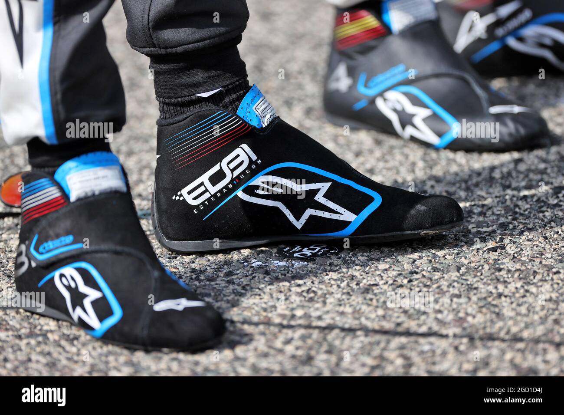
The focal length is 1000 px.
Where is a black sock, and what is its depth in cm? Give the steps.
Pixel: (198, 81)
Edge pixels: (155, 91), (246, 73)
Span in pixels = √((246 - 155)² + (91 - 73)²) = 93 px
Real span ≈ 8.6 cm
Depth = focal length · real span / span in pixels = 1000 · 8.6 / 93 = 92.5 cm
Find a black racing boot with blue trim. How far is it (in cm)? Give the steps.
Pixel: (273, 187)
Edge pixels: (158, 167), (460, 219)
Span in pixels = √((460 - 158)² + (219 - 167)²) = 306 px
Real span ≈ 29.0 cm
Depth = focal length · real span / span in pixels = 1000 · 29.0 / 306 = 94.8 cm
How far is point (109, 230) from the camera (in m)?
0.83
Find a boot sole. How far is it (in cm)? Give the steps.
Pixel: (290, 238)
Edge pixels: (157, 240), (462, 224)
Span in pixels = √((462 - 157)² + (240 - 224)²) = 305 px
Real span ≈ 29.3 cm
Depth = focal length · real span / span in pixels = 1000 · 29.3 / 305 = 96.1 cm
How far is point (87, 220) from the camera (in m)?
0.83
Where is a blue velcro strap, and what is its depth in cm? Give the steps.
Pixel: (91, 175)
Edge pixels: (54, 179), (123, 172)
Span in pixels = √((123 - 54)² + (179 - 172)²) = 69 px
Real span ≈ 5.8 cm
Depth = focal length · real span / span in pixels = 1000 · 5.8 / 69 = 84.1 cm
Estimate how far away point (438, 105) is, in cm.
118.5
